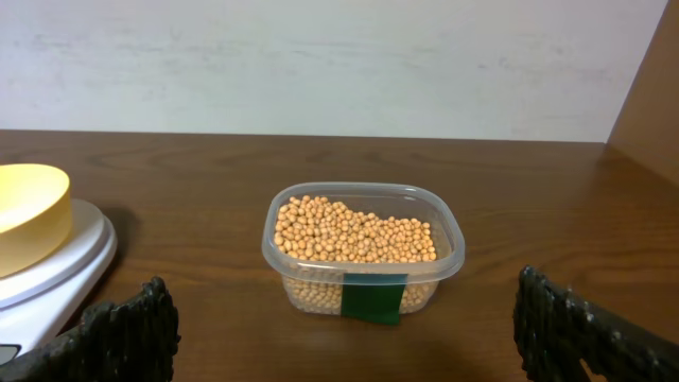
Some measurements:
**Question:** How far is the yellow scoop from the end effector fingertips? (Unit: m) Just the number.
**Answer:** 0.280

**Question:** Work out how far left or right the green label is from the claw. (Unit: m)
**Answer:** 0.027 right

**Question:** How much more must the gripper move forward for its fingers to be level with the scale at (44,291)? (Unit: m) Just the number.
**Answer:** 0.137

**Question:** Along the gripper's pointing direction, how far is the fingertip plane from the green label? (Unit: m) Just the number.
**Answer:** 0.138

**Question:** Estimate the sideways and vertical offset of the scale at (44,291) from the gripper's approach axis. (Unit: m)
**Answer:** 0.231 left / 0.113 down

